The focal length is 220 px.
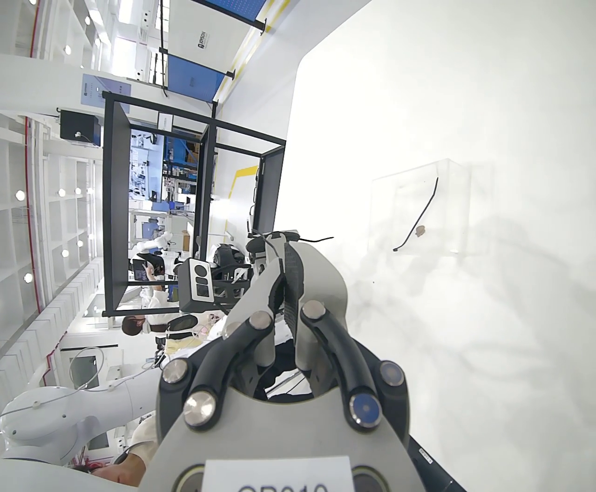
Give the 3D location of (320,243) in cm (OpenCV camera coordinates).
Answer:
(5.7, 1.2, 44.6)

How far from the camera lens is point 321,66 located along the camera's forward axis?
0.483 meters

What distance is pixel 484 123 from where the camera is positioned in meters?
0.215

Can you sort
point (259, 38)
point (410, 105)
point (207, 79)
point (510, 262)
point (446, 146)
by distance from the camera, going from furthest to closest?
point (207, 79)
point (259, 38)
point (410, 105)
point (446, 146)
point (510, 262)

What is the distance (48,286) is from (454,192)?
466.5 cm

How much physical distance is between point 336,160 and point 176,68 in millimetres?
3315

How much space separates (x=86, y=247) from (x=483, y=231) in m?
5.449

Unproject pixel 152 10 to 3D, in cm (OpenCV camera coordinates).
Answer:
(-221.9, -366.6, 324.3)

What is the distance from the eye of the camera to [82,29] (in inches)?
113.76

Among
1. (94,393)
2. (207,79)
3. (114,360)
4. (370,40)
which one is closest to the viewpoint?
(370,40)

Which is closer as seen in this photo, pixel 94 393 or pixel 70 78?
pixel 94 393

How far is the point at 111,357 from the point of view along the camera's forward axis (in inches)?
132.79

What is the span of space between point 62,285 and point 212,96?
3758mm

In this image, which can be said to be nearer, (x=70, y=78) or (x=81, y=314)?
(x=70, y=78)

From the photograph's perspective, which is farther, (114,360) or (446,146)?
(114,360)

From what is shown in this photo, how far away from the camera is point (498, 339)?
0.637ft

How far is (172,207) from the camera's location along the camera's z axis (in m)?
3.418

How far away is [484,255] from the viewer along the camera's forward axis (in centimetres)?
21.1

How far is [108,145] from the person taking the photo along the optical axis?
700 mm

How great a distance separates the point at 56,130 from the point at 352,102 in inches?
174.36

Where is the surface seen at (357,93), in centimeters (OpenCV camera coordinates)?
(11.8, -25.5, 38.3)

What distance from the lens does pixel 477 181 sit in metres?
0.220

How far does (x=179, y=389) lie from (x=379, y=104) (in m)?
0.414
